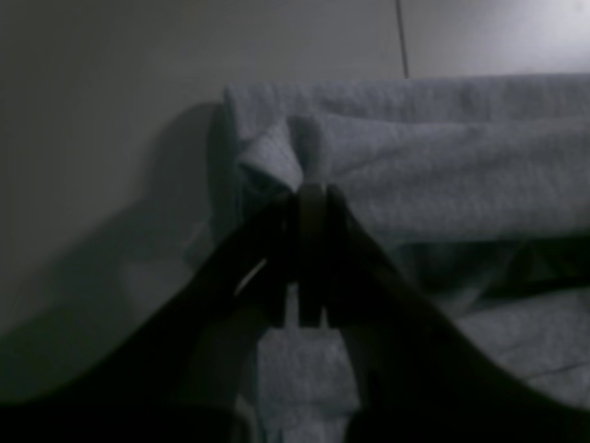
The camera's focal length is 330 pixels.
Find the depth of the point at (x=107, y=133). ~0.133 m
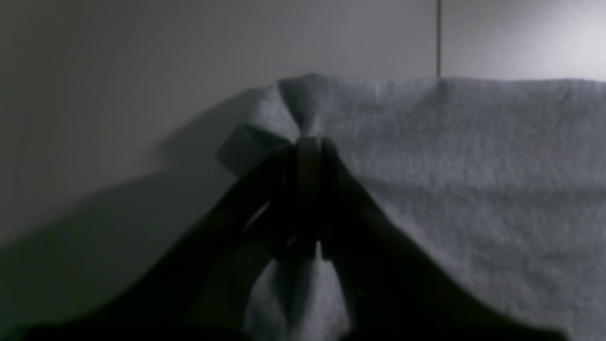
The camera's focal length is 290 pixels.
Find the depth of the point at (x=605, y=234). ~0.146 m
